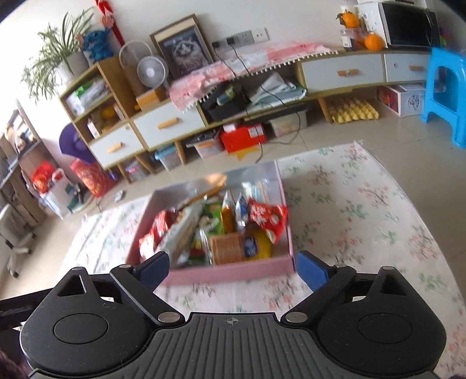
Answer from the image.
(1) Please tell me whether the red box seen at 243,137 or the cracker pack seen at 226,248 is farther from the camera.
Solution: The red box.
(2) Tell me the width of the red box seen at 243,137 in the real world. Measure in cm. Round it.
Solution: 13 centimetres.
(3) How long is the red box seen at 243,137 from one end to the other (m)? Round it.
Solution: 0.23 metres.
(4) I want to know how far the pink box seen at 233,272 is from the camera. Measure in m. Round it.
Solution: 0.26 metres.
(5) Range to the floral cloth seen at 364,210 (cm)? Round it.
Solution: 28 centimetres.
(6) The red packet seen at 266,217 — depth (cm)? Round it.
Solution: 27 centimetres.
